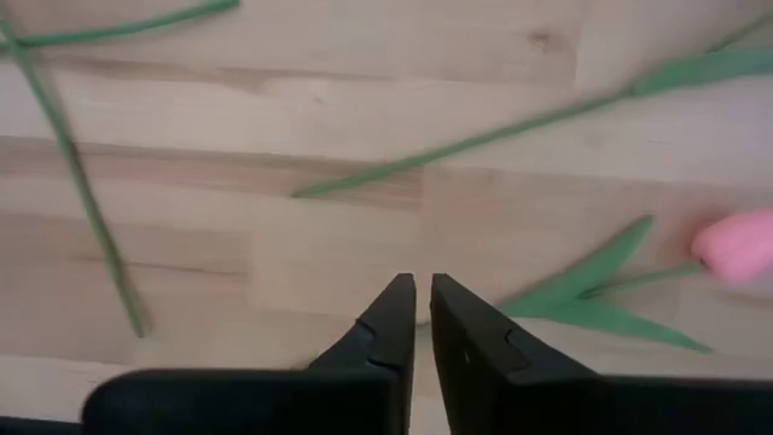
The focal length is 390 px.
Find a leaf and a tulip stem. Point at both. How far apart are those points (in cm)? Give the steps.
Leaf: pixel (586, 276), depth ≈ 22.1 cm
Tulip stem: pixel (693, 267), depth ≈ 22.0 cm
Offset in the image plane ≈ 6.2 cm
Depth offset = 22.1 - 22.0 = 0.1 cm
Straight-line distance = sqrt(offset in the image plane^2 + depth offset^2) = sqrt(6.2^2 + 0.1^2) = 6.2 cm
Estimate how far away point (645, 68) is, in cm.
20.7
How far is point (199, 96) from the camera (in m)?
0.22
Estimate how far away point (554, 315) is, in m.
0.23
